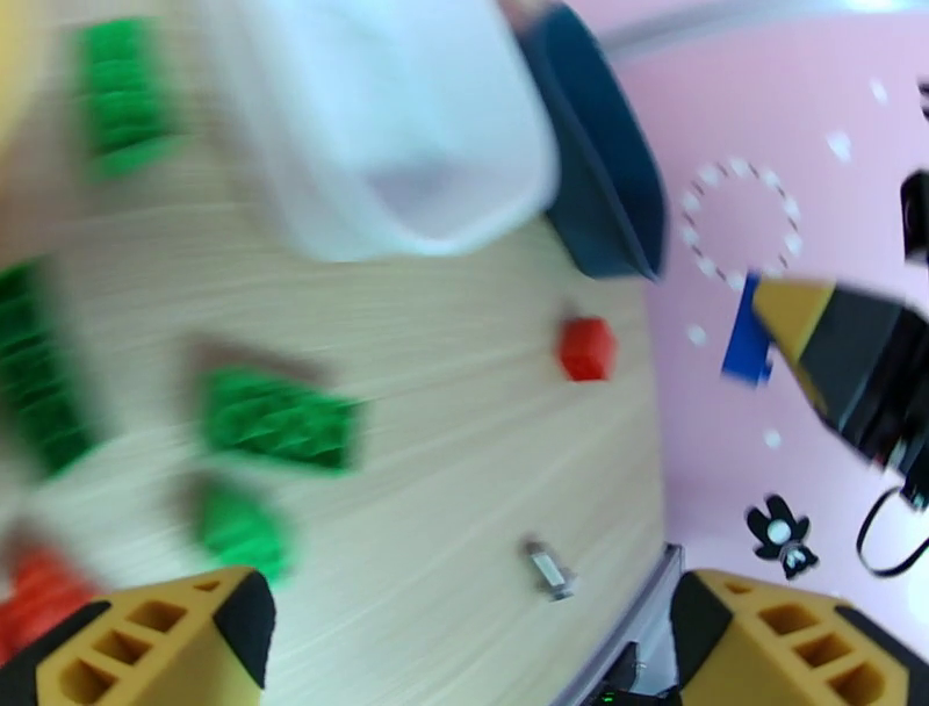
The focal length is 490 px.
sideways move to the green lego located at (x=259, y=415): left: 0.076 m
the red lego located at (x=588, y=346) L/R: right
